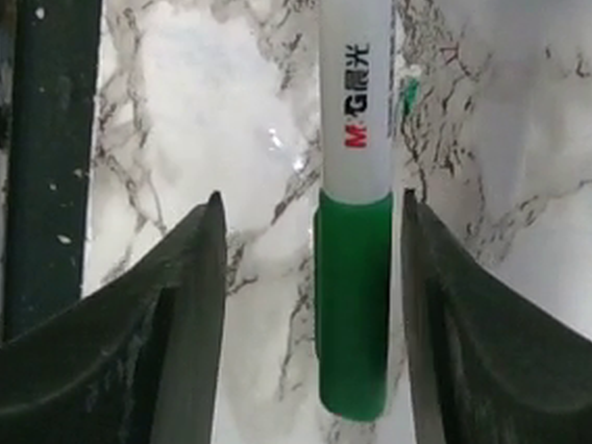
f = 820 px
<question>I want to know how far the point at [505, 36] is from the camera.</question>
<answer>15.8 centimetres from the camera.</answer>
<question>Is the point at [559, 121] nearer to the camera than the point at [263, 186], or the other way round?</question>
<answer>Going with the point at [559, 121].</answer>
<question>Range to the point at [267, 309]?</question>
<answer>It's 19.5 centimetres away.</answer>
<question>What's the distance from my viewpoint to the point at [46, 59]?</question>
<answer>About 20.1 centimetres.</answer>
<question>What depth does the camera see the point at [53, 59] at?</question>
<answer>Looks like 20.0 centimetres.</answer>
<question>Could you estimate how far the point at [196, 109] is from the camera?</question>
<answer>Close to 18.5 centimetres.</answer>
